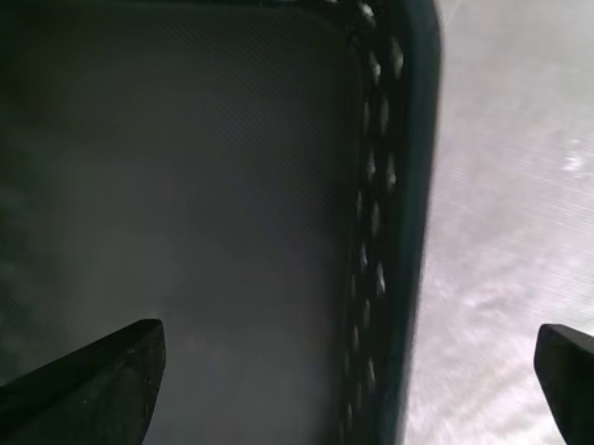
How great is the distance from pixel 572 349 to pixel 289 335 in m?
0.089

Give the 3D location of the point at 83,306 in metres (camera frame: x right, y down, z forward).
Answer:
(-0.067, 0.026, 0.160)

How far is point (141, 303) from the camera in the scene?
160 mm

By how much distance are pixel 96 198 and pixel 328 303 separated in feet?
0.252

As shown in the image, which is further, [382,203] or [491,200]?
[491,200]

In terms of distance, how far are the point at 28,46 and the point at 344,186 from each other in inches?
3.81

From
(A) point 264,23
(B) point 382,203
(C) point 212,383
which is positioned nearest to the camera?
(B) point 382,203

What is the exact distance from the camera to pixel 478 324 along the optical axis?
0.531ft

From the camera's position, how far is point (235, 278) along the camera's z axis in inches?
6.22

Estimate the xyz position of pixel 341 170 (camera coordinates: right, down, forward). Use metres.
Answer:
(0.013, -0.015, 0.151)

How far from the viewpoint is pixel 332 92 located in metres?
0.147

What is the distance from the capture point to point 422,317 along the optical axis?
162mm

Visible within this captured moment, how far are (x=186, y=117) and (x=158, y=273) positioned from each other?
0.157ft

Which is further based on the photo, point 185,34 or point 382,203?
point 185,34

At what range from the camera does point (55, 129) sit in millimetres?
150

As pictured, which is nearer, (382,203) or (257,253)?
(382,203)

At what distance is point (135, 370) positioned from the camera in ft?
0.295

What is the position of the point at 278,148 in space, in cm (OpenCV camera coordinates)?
(-0.5, -2.1, 15.0)

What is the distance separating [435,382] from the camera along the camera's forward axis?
166 millimetres

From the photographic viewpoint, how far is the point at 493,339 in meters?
0.163

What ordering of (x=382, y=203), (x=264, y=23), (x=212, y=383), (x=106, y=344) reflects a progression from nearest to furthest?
1. (x=106, y=344)
2. (x=382, y=203)
3. (x=264, y=23)
4. (x=212, y=383)

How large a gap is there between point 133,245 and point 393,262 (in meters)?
0.085

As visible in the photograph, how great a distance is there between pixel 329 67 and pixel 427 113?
5.6 cm
